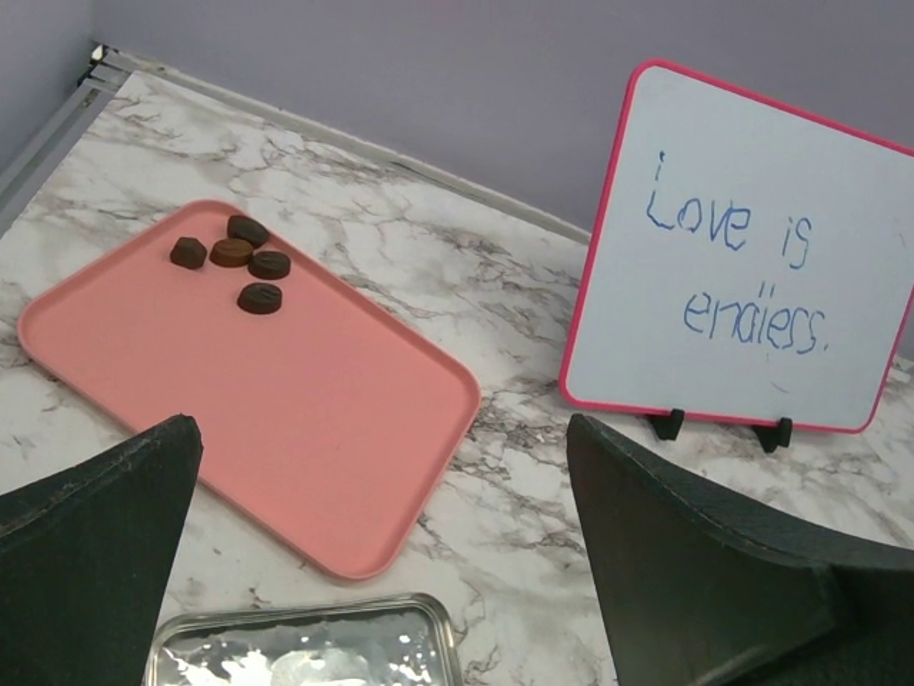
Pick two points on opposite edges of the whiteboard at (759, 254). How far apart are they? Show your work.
Physical span: about 29.7 cm
Edge pixels: (718, 420), (795, 110)
Span in the image = sqrt((795 - 718)^2 + (420 - 110)^2) = 319 px
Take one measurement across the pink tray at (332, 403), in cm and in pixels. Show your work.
Physical span: about 30.9 cm
Edge pixels: (103, 257), (429, 494)
Span in the image = sqrt((429 - 103)^2 + (494 - 257)^2) = 403 px
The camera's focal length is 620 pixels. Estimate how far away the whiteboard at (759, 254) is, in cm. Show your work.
Distance from the camera = focal length * physical span / span in the image = 620 * 29.7 / 319 = 57.7 cm
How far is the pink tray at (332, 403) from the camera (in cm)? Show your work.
Distance from the camera = focal length * physical span / span in the image = 620 * 30.9 / 403 = 47.5 cm
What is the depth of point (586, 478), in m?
0.134
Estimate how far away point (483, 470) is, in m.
0.501
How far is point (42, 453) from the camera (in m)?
0.382
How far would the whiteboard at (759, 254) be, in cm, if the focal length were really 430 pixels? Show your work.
Distance from the camera = focal length * physical span / span in the image = 430 * 29.7 / 319 = 40.0 cm
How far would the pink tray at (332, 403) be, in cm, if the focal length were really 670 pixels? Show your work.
Distance from the camera = focal length * physical span / span in the image = 670 * 30.9 / 403 = 51.4 cm
